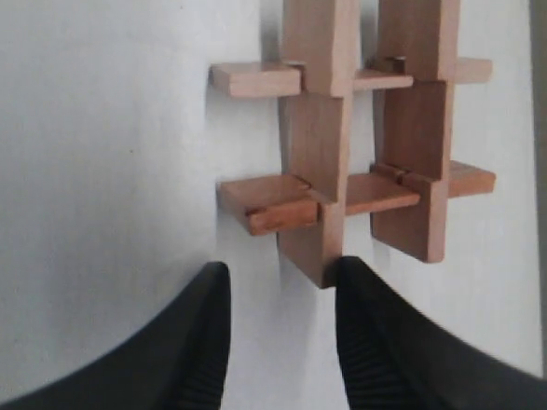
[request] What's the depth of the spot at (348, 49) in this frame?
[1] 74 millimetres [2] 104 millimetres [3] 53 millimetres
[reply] 2
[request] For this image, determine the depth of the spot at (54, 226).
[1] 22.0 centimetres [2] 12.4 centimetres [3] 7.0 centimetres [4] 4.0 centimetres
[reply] 2
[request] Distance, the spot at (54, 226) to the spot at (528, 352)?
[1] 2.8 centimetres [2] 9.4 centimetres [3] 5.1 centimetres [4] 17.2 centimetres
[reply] 4
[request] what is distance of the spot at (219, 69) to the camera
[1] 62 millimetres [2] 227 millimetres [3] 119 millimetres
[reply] 3
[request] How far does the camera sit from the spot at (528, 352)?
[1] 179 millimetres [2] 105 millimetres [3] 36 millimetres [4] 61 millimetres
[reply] 1
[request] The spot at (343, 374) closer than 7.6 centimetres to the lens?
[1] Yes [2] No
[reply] 2
